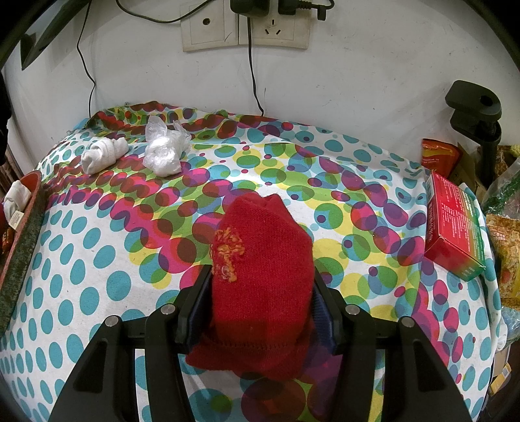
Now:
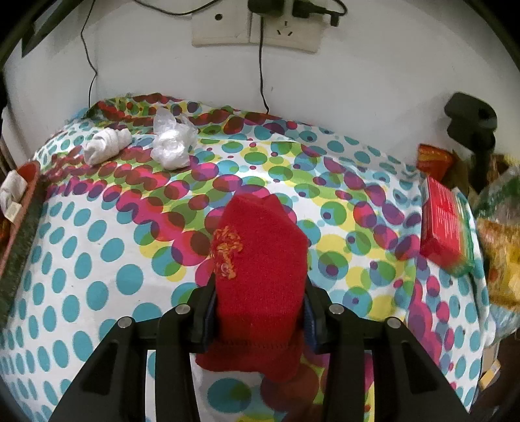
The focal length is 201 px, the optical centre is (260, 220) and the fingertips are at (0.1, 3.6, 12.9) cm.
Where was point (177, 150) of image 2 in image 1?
[168, 156]
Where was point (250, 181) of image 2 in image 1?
[241, 185]
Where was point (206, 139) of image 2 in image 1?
[200, 144]
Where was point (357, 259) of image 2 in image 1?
[353, 265]
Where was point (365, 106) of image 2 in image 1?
[362, 102]
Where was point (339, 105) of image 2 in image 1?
[335, 102]
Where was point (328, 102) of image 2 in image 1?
[323, 100]
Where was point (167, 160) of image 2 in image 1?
[158, 167]
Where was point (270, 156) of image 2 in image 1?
[263, 159]
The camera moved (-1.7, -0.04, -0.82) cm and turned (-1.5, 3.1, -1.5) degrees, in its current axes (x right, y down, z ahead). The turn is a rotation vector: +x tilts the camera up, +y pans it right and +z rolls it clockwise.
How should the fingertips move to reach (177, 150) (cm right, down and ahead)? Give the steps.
In image 1: (168, 156)
Lens distortion: too large to triangulate
Depth ≈ 17.8 cm
Right of the camera ≈ -8.2 cm
Down from the camera ≈ -6.9 cm
From the fingertips = (right, down, depth) - fingertips = (-8.2, -6.9, 17.8) - (0.1, 3.6, 12.9) = (-8.3, -10.5, 4.9) cm
Between the fingers? no
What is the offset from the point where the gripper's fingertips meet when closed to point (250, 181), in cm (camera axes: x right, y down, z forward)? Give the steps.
In image 1: (241, 185)
Lens distortion: small
With the camera's turn undone = (241, 185) rotated by (1.5, -3.1, 1.5) degrees = (231, 179)
Shift in x = 231 - 250 = -19 px
Pixels from centre = 231 - 260 = -29 px
Depth = (focal length * move right - pixels from centre * move ahead) / shift = (201 * (-1.7) - (-29) * (-0.82)) / (-19) = (-341.7 - 23.78) / (-19) = -365.48 / (-19) = 19.2 cm
Right of the camera = (x - centre x) * depth / focal length = (250 - 260) * 19.2 / 201 = -1.0 cm
Down from the camera = (y - centre y) * depth / focal length = (181 - 220) * 19.2 / 201 = -3.7 cm
From the fingertips = (right, down, depth) - fingertips = (-1.0, -3.7, 19.2) - (0.1, 3.6, 12.9) = (-1.1, -7.3, 6.3) cm
Between the fingers? no
